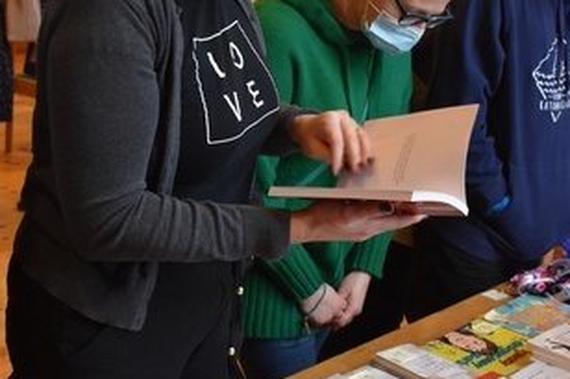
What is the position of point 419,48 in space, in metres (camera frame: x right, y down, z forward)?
(0.33, -0.35, 2.49)

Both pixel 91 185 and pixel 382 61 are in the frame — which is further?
pixel 382 61

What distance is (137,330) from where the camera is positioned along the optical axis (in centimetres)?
142

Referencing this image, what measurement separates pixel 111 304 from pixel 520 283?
1065mm

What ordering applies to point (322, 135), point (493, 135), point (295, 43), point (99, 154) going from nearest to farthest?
point (99, 154)
point (322, 135)
point (295, 43)
point (493, 135)

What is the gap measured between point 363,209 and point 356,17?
2.02 feet

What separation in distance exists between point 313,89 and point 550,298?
0.67m

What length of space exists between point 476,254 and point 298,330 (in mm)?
585

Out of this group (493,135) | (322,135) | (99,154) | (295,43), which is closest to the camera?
(99,154)

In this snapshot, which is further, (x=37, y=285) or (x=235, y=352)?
(x=235, y=352)

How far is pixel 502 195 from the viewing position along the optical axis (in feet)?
7.54

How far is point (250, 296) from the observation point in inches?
75.7

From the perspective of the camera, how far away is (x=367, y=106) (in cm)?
211

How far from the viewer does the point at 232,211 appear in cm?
138

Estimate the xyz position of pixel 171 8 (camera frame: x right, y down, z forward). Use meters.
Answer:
(-0.15, -0.24, 1.33)

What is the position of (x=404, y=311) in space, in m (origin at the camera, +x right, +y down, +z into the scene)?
(0.31, 0.31, 2.56)

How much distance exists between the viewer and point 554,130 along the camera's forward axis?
242 cm

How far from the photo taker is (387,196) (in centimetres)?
135

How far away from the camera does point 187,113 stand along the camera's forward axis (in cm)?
139

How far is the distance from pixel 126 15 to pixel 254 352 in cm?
90

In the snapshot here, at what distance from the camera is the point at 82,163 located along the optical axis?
4.14 ft

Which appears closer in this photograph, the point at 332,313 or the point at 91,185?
the point at 91,185

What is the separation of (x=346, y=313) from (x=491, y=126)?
2.10 ft
